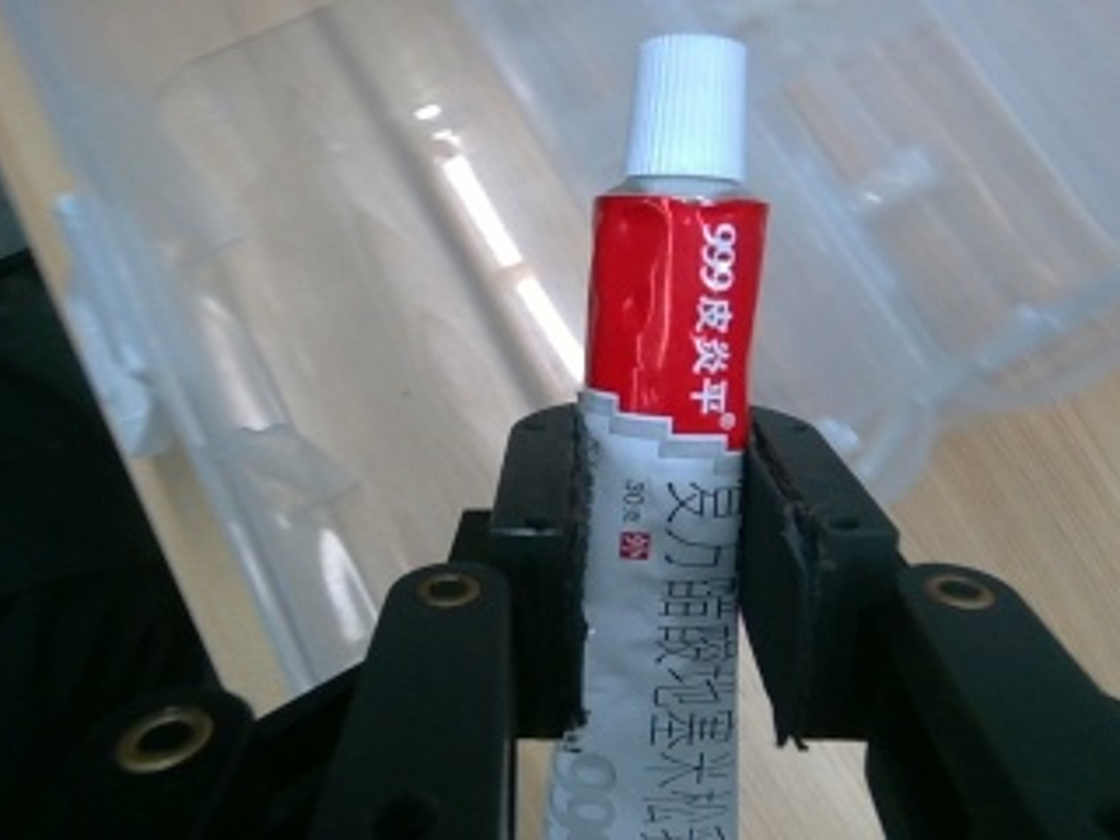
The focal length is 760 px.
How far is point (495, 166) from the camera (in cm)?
34.0
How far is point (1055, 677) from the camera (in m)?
0.061
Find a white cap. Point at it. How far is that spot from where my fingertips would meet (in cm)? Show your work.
Where the fingertips would meet: pixel (650, 463), depth ~ 11.2 cm
White cap: pixel (687, 110), depth ~ 9.4 cm
Ahead = object depth - fingertip depth = 9.4 - 11.2 = -1.8 cm
Right of the fingertips ~ 0.3 cm
Down from the fingertips ~ -4.5 cm
Total distance = sqrt(ahead**2 + right**2 + down**2) = sqrt((-1.8)**2 + 0.3**2 + (-4.5)**2) = 4.9 cm
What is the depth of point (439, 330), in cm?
31.9
